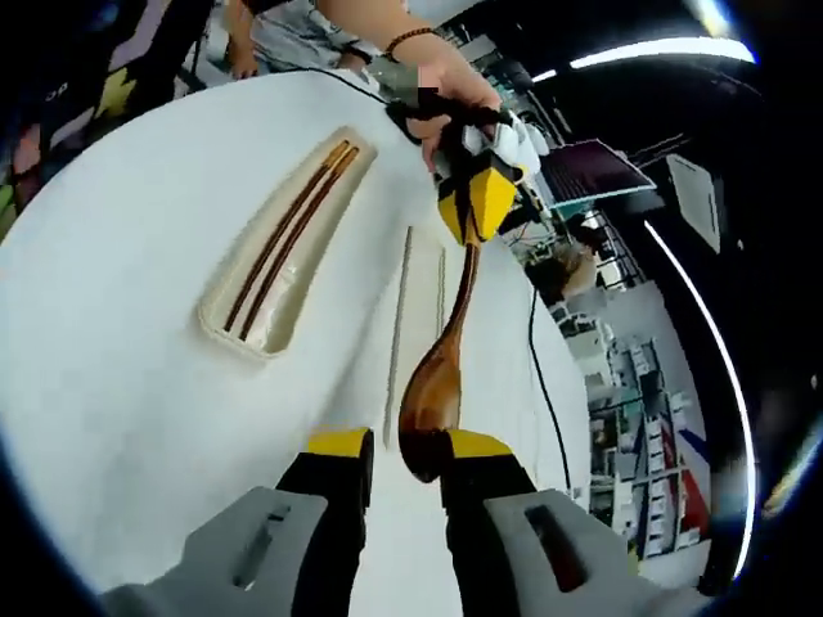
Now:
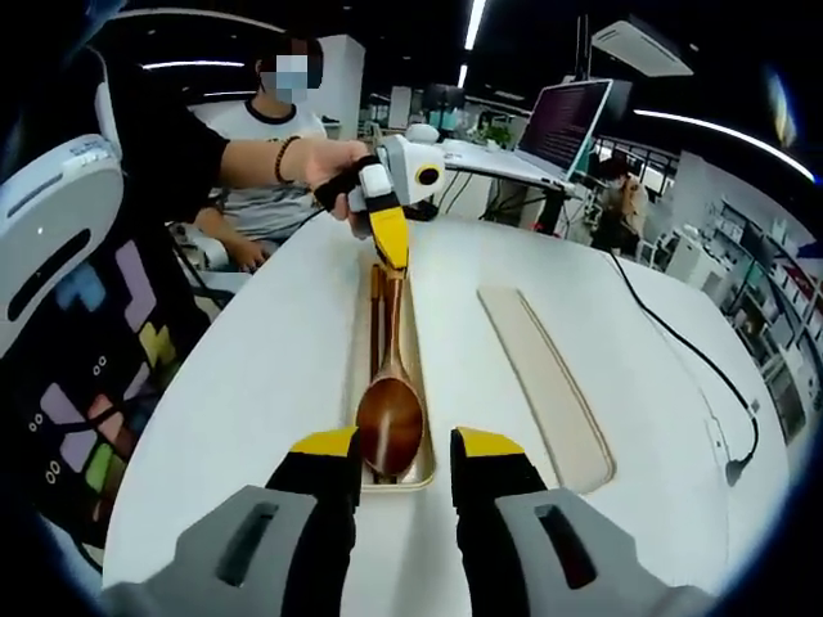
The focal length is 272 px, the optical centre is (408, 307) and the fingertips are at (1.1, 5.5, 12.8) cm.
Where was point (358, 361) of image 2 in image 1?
[267, 214]
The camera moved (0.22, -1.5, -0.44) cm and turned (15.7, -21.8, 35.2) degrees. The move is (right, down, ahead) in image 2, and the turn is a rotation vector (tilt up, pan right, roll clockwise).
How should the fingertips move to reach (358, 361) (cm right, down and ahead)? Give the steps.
Match in image 1: (267, 214)
Lens distortion: too large to triangulate
Estimated depth: about 20.4 cm
Right of the camera: about -3.9 cm
Down from the camera: about 4.2 cm
Offset = (right, down, depth) - fingertips = (-3.9, 4.2, 20.4) - (1.1, 5.5, 12.8) = (-5.0, -1.3, 7.6) cm
Between the fingers? no
